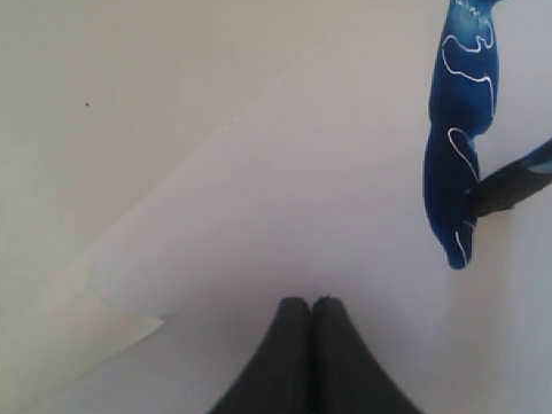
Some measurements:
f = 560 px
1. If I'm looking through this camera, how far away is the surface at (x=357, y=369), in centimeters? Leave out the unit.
8.7
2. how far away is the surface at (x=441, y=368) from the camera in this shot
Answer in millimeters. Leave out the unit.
144
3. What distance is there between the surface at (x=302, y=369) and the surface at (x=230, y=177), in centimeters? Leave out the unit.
6.3
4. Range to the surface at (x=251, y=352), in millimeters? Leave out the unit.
131
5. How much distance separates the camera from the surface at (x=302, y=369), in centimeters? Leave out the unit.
8.8
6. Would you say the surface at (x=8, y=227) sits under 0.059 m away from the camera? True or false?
false
